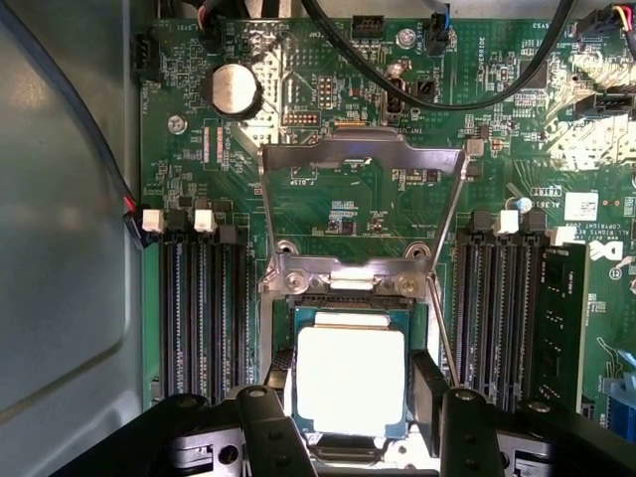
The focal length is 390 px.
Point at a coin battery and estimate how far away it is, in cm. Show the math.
Location: (234, 89)
Endpoints: (215, 70), (255, 115)
Apparent size = √((255 - 215)² + (115 - 70)²) = 60 px
Real size ≈ 2.4 cm
Depth = focal length × real size / apparent size = 390 × 2.4 / 60 = 15.6 cm
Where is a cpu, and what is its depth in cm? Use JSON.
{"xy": [350, 378], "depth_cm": 14.8}
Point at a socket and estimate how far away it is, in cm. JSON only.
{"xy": [348, 301], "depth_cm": 16.2}
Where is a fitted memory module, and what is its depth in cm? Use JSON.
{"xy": [561, 318], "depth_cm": 14.3}
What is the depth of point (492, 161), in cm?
16.2
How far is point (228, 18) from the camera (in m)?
0.16
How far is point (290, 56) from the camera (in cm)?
16.2
